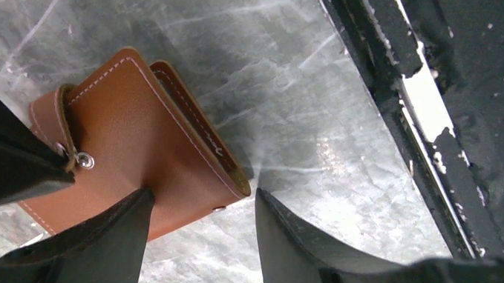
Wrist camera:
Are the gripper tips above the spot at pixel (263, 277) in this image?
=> yes
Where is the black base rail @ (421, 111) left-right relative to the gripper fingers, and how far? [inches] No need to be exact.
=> 3 inches to the right
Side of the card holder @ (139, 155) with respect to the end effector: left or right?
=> left
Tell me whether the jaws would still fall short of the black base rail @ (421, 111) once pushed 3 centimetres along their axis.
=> no
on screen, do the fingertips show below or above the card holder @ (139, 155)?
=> below
